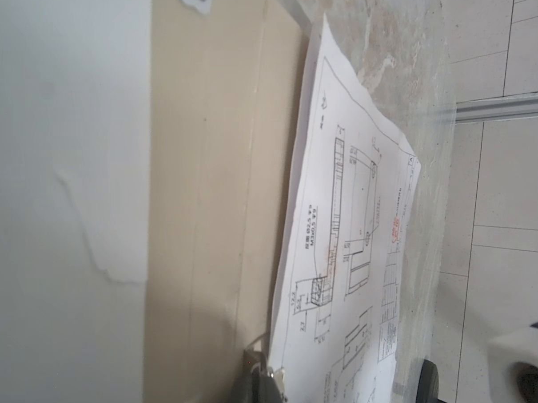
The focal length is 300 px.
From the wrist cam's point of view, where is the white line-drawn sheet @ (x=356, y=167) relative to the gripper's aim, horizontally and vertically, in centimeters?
Shift 5.7 centimetres to the right and 4.0 centimetres up.
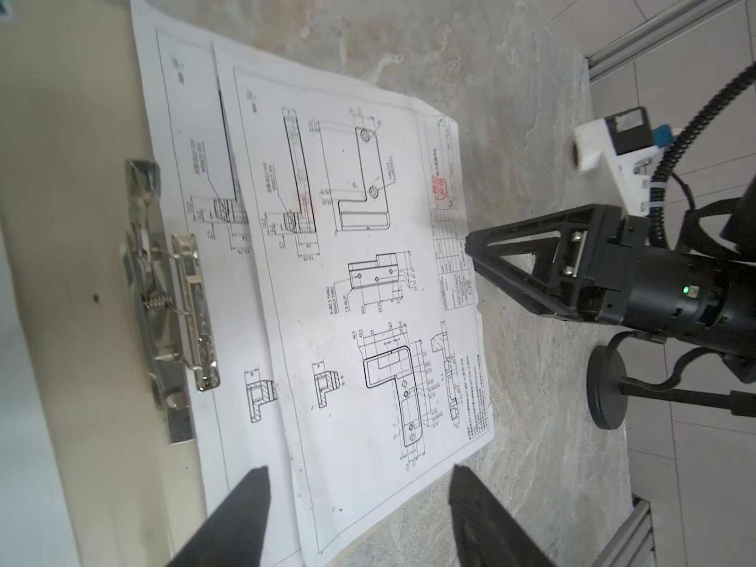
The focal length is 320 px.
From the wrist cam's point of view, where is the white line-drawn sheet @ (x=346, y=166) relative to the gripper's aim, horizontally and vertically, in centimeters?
Shift 0.9 centimetres to the left and 6.6 centimetres up.
